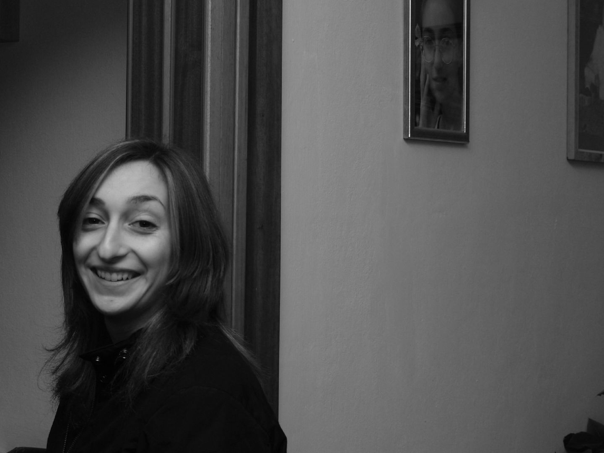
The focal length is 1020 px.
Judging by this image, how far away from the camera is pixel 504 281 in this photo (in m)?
3.21

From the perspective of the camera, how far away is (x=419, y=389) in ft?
9.35

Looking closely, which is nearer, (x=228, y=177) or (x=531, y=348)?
(x=228, y=177)

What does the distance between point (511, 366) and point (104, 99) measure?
60.4 inches

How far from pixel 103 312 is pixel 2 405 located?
2076 millimetres

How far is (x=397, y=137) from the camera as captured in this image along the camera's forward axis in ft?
9.02

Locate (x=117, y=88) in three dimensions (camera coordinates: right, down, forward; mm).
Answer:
(-561, -420, 3119)

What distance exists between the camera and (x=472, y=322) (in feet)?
10.1

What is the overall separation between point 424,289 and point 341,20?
2.61 ft

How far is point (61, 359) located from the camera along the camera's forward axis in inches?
66.7

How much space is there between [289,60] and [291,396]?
2.59 feet

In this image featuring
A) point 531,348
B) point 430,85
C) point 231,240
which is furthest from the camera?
point 531,348

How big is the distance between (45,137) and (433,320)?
4.51 ft

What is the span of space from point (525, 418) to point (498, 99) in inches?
41.2

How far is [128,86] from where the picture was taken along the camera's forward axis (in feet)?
7.39

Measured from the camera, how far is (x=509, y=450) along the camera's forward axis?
128 inches

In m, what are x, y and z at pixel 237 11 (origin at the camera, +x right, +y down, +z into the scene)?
(-0.14, -0.47, 2.24)

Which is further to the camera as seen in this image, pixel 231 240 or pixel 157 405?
pixel 231 240

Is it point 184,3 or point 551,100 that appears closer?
point 184,3

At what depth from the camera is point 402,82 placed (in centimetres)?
277

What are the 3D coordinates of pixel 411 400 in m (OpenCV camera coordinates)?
(0.31, 0.48, 2.82)

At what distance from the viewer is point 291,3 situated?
240 centimetres

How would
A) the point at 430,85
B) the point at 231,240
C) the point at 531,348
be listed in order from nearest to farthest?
the point at 231,240 < the point at 430,85 < the point at 531,348
